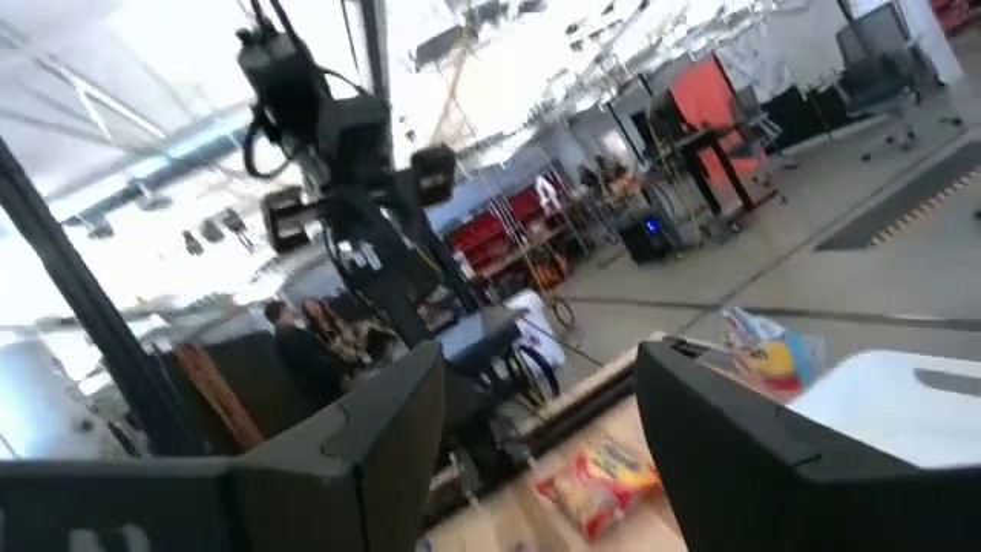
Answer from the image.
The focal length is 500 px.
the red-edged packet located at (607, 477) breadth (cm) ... 11.1
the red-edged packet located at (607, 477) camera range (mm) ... 579
